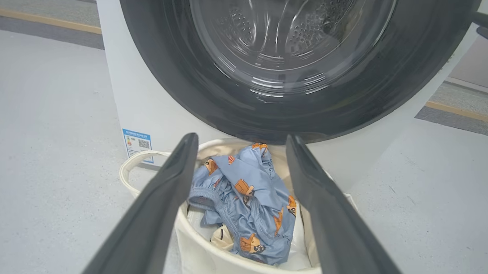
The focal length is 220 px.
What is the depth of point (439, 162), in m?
0.89
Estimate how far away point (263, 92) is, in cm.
42.1
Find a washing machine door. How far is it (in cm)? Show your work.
Position in the image: (165, 49)
Edge pixels: (138, 51), (452, 51)
Size in the image = 452 - 138 = 314 px
Real size ≈ 48.1 cm
Distance from the camera = focal length * real size / size in the image = 220 * 48.1 / 314 = 33.7 cm
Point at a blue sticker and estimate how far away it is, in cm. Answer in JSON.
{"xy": [137, 142], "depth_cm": 56.4}
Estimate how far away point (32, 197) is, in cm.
51.2
